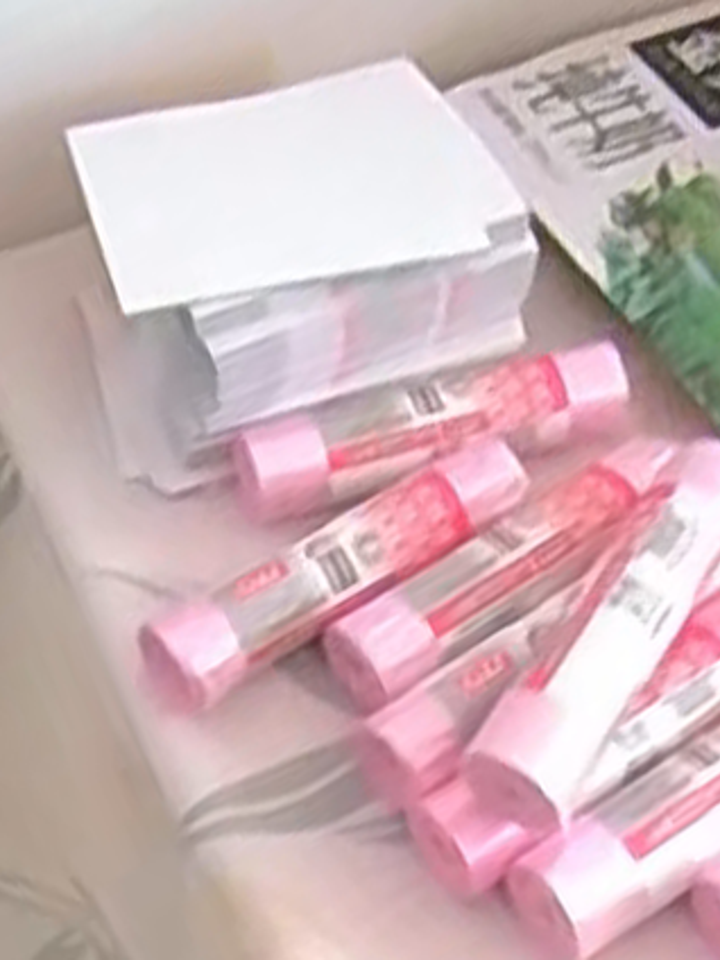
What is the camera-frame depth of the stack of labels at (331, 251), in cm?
54.8
